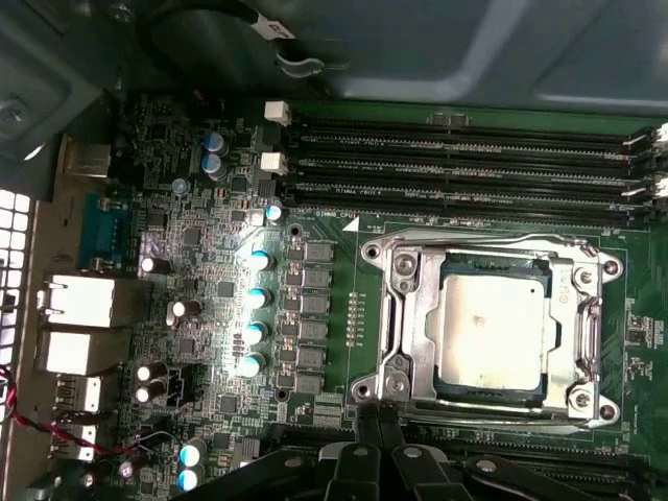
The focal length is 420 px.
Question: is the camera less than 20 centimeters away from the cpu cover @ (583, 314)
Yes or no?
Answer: yes

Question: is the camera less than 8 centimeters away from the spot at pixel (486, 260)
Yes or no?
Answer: no

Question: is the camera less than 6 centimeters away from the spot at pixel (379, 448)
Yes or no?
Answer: no

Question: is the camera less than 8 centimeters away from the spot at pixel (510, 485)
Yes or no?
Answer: no

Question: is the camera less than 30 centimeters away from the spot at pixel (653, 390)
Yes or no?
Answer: yes

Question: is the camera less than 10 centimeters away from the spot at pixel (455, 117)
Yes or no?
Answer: no

